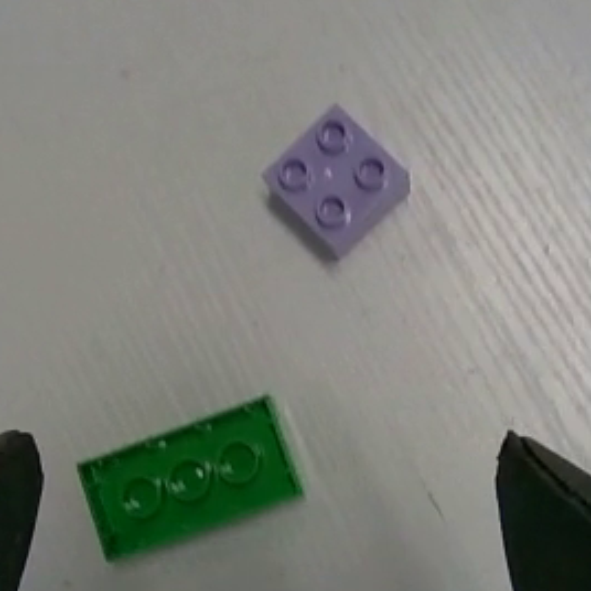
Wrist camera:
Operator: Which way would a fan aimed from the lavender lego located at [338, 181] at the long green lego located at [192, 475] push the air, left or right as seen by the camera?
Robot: left
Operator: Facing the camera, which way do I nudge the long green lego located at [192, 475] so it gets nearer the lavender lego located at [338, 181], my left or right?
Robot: left
